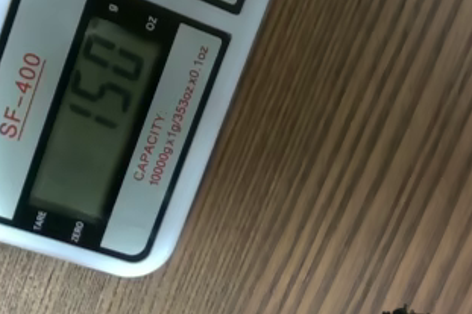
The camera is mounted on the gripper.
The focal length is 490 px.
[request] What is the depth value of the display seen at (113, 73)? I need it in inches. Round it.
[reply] 5 in
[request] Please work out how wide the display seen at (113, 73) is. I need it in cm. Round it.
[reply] 2 cm
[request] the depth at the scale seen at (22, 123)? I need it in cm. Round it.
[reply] 13 cm
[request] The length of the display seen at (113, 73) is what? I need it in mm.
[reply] 51 mm
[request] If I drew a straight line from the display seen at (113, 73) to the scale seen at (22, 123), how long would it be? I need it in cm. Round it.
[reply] 3 cm
